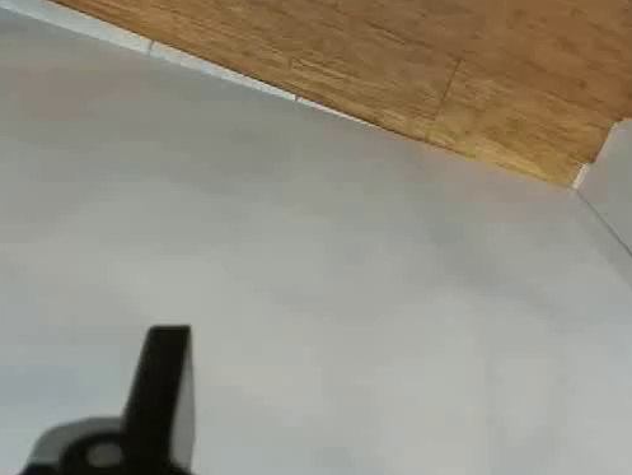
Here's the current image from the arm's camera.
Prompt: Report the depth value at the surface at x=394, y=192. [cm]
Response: 93.3

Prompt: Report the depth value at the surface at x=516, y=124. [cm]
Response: 125.0

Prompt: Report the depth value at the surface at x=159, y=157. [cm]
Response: 78.4

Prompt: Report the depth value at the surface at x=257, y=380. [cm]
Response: 46.5

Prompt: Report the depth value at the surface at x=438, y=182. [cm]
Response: 105.1

